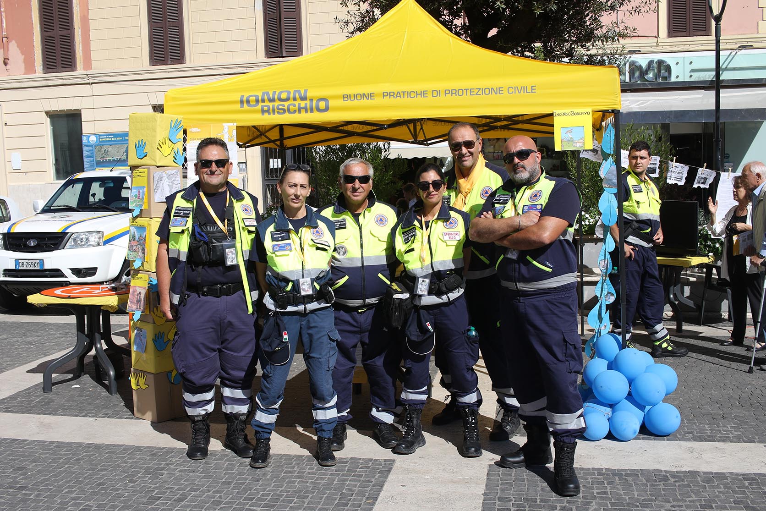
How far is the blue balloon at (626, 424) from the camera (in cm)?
469.9
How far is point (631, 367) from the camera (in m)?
4.992
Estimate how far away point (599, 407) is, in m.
4.852
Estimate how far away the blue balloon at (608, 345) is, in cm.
535.2
